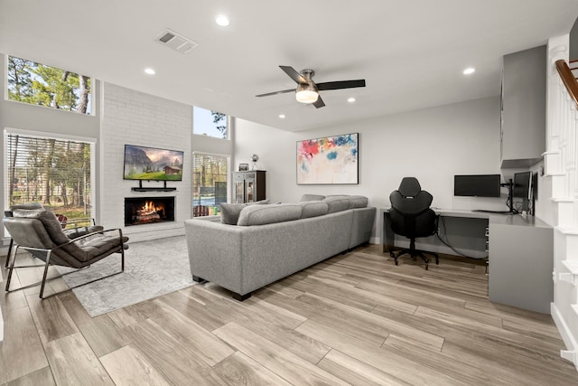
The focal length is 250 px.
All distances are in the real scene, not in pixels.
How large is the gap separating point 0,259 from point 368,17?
571 centimetres

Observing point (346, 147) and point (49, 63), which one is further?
point (346, 147)

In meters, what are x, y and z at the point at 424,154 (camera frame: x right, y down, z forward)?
(2.38, -0.68, 4.39)

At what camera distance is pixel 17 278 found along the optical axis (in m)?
2.97

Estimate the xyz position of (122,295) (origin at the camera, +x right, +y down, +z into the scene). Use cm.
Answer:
(-167, 102, 251)

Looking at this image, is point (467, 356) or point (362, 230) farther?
point (362, 230)

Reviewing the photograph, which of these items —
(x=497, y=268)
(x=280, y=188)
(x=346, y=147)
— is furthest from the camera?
(x=280, y=188)

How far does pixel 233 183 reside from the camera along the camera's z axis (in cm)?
711

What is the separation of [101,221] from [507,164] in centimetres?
651

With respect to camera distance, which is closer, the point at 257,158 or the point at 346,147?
the point at 346,147

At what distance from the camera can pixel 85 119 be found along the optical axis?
15.2ft

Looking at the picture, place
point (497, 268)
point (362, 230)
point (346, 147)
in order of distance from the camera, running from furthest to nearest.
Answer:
point (346, 147) → point (362, 230) → point (497, 268)

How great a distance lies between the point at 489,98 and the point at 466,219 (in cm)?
188

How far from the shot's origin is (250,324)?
199 cm

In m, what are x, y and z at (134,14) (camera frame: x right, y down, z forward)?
(-1.27, -1.46, 2.05)

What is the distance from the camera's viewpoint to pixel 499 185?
357 centimetres

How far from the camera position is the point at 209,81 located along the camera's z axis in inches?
133

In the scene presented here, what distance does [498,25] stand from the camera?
218 centimetres

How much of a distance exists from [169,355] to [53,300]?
1.66 meters

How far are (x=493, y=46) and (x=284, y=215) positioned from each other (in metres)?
2.71

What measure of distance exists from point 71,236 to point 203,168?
362 cm

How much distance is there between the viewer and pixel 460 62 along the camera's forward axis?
2.83 meters

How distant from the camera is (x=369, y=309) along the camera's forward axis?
2236 millimetres
